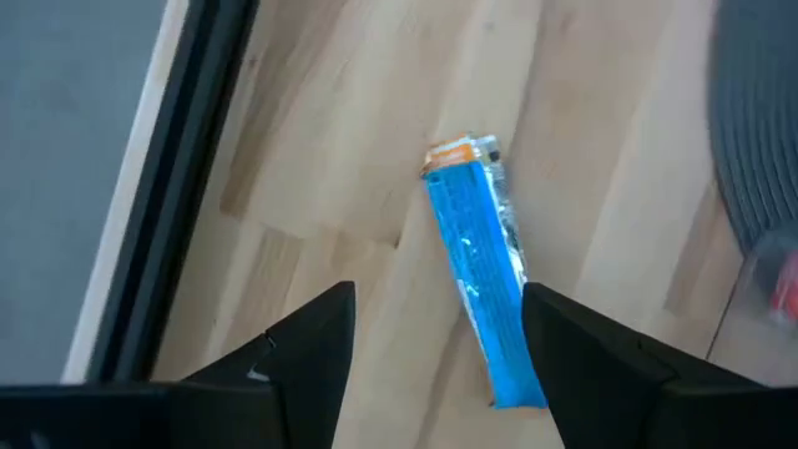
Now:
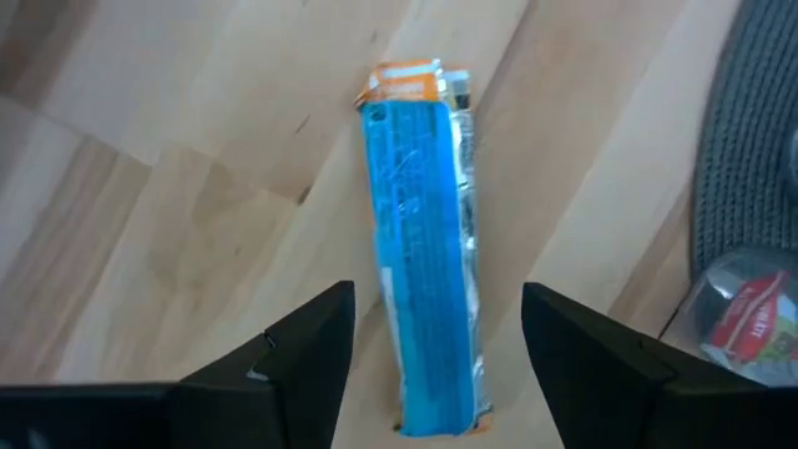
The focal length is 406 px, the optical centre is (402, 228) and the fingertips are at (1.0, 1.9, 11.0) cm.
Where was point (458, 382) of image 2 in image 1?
[529, 360]
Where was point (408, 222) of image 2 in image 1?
[468, 245]
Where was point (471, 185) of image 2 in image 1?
[508, 212]
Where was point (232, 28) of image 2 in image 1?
[339, 143]
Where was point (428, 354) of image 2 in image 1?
[501, 340]
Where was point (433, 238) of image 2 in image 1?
[487, 254]
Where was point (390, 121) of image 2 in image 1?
[443, 181]
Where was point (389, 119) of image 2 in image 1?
[442, 179]
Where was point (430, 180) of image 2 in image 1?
[478, 214]
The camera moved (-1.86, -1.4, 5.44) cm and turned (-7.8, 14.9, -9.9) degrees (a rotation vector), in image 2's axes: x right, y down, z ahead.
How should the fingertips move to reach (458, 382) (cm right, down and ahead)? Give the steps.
Same point in image 1: (529, 360)
Lens distortion: small
Corrected for the turn = (529, 360) rotated by (7.8, -14.9, 9.9) degrees = (400, 307)
Parallax in y = 307 - 382 = -75 px
Pixels from centre = 307 - 228 = 79 px
Depth = (focal length × move down - pixels from centre × move ahead) / parallax = (406 × (-1.4) - 79 × 5.44) / (-75) = (-568.4 - 429.76) / (-75) = -998.16 / (-75) = 13.3 cm
Right of the camera = (x - centre x) × depth / focal length = (458 - 402) × 13.3 / 406 = 1.8 cm
Down from the camera = (y - centre y) × depth / focal length = (382 - 228) × 13.3 / 406 = 5.0 cm
Offset = (right, down, depth) - fingertips = (1.8, 5.0, 13.3) - (1.0, 1.9, 11.0) = (0.8, 3.1, 2.3) cm
Between the fingers? no
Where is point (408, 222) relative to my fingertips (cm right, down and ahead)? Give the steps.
Same point in image 1: (468, 245)
Lens distortion: small
Corrected for the turn = (468, 245) rotated by (7.8, -14.9, 9.9) degrees = (363, 192)
Parallax in x = 363 - 408 = -45 px
Pixels from centre = 363 - 402 = -39 px
Depth = (focal length × move right - pixels from centre × move ahead) / parallax = (406 × (-1.86) - (-39) × 5.44) / (-45) = (-755.16 - (-212.16)) / (-45) = -543 / (-45) = 12.1 cm
Right of the camera = (x - centre x) × depth / focal length = (408 - 402) × 12.1 / 406 = 0.2 cm
Down from the camera = (y - centre y) × depth / focal length = (222 - 228) × 12.1 / 406 = -0.2 cm
Offset = (right, down, depth) - fingertips = (0.2, -0.2, 12.1) - (1.0, 1.9, 11.0) = (-0.8, -2.1, 1.1) cm
Between the fingers? no
